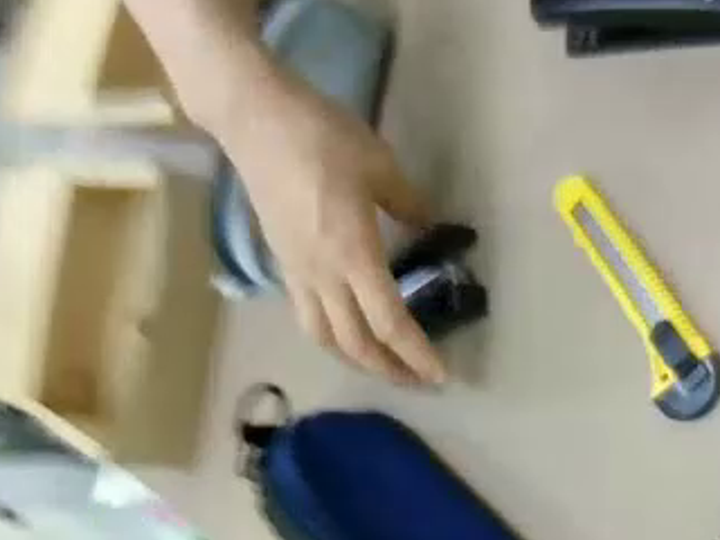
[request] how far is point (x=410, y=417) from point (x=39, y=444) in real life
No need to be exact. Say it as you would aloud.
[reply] Two hundred sixteen centimetres
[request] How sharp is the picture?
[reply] The picture is blurry, especially around the hand and the left side.
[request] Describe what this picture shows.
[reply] A hand reaches over a small black object on a pale surface, with a yellow cutter, a dark blue case, a grey case and wooden boxes around it.
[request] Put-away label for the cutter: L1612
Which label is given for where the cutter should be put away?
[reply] L1612
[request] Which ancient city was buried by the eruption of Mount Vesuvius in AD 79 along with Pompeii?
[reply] Herculaneum
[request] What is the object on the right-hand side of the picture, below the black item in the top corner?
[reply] A yellow utility knife
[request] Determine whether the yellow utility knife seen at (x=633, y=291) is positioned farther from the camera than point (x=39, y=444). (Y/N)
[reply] N
